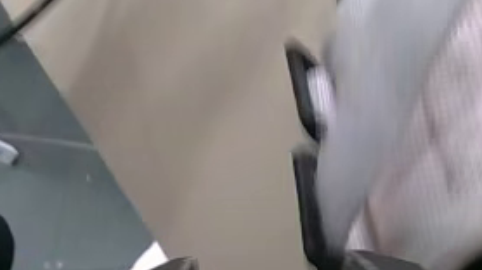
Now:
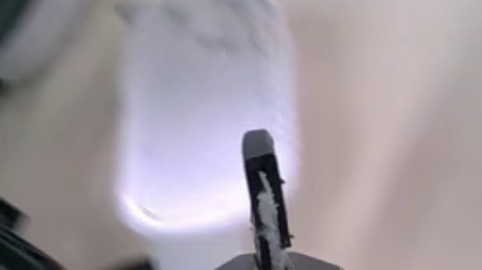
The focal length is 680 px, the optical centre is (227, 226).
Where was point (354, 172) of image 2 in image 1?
out of view
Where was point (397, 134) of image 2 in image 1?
out of view
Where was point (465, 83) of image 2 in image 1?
out of view
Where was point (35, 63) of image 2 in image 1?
out of view
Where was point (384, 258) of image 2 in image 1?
out of view
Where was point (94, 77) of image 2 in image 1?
out of view
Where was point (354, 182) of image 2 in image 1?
out of view
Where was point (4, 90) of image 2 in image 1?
out of view
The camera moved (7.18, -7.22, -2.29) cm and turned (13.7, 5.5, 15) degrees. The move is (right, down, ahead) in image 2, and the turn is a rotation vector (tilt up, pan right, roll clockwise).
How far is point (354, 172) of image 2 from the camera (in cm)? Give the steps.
In image 1: out of view, so can't triangulate
Depth by eye ≈ 18.7 cm
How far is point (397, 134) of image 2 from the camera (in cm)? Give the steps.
In image 1: out of view, so can't triangulate
Depth by eye ≈ 18.2 cm
